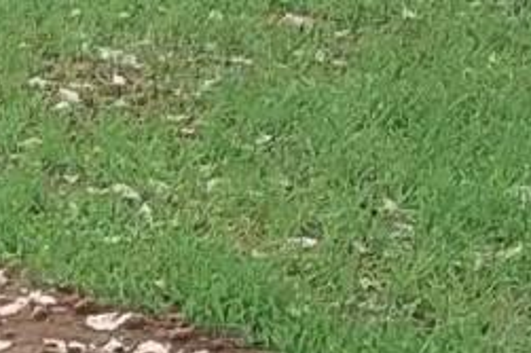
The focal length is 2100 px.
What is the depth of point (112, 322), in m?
6.613
